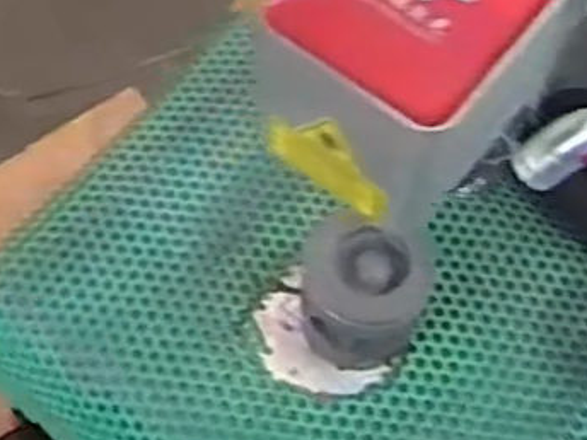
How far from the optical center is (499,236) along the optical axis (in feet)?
2.978

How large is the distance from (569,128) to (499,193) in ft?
0.754

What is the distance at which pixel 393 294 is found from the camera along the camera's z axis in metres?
0.766

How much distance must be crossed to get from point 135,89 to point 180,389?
1.117 m

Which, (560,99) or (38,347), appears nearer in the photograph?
(38,347)

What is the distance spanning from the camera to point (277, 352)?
85.3cm

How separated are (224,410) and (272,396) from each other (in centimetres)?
3.7

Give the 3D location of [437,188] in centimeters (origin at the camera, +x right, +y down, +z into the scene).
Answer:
(7.2, -1.6, 56.6)

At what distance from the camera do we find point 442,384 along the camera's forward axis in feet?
2.805

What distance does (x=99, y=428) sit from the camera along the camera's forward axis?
836 mm

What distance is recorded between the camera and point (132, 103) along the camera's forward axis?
1841mm

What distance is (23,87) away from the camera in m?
2.007

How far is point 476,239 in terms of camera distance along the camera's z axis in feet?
2.965

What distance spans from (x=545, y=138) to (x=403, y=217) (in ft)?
0.534

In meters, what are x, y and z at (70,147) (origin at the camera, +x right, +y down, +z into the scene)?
(-0.362, -0.118, 1.827)

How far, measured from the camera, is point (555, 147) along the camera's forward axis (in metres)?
0.673

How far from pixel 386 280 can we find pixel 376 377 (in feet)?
0.323

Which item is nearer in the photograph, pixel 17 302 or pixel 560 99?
pixel 17 302

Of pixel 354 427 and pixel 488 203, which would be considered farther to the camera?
pixel 488 203

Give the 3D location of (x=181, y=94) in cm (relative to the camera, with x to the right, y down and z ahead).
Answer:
(-9.7, -10.9, 98.0)

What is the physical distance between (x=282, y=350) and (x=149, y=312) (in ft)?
0.344
